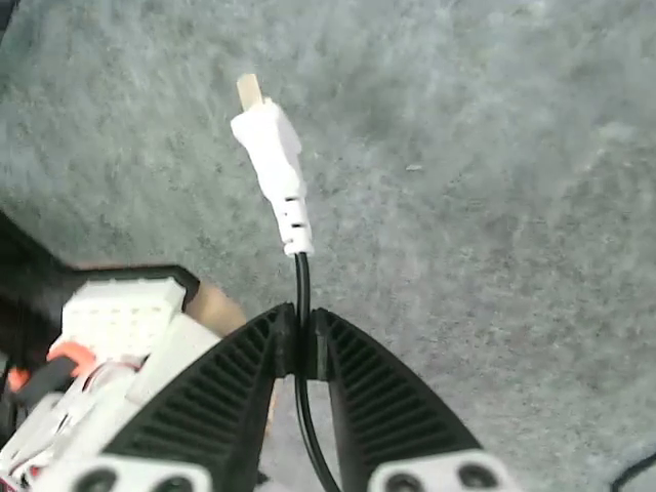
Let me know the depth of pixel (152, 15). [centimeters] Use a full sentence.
The z-distance from the camera to pixel (152, 15) is 15.7 cm.
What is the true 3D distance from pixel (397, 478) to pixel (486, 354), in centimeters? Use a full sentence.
A string stretched from pixel (397, 478) to pixel (486, 354) would measure 17.3 cm.
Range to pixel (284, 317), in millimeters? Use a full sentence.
Relative to the camera, pixel (284, 317) sits at a depth of 122 mm.
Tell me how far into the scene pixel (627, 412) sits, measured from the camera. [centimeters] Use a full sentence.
The estimated depth of pixel (627, 412) from the camera is 24.4 cm.
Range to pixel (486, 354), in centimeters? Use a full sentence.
Pixel (486, 354) has a depth from the camera of 23.1 cm.
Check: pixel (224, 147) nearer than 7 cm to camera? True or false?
false
